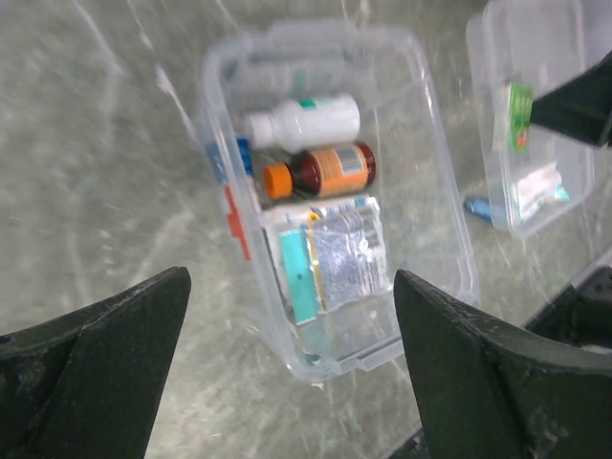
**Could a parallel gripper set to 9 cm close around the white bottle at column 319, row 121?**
yes

